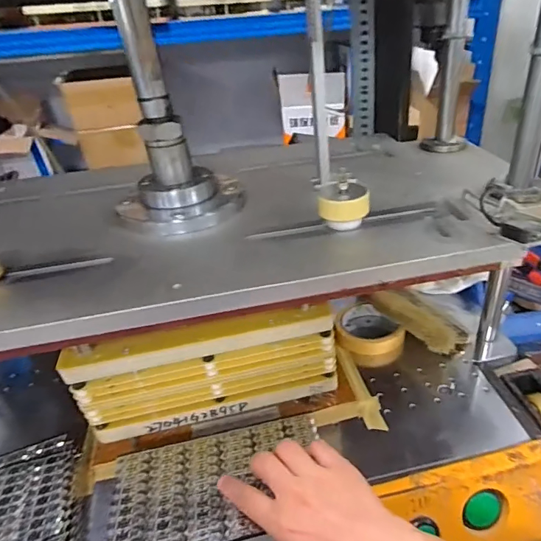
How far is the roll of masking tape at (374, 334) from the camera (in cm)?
58.9
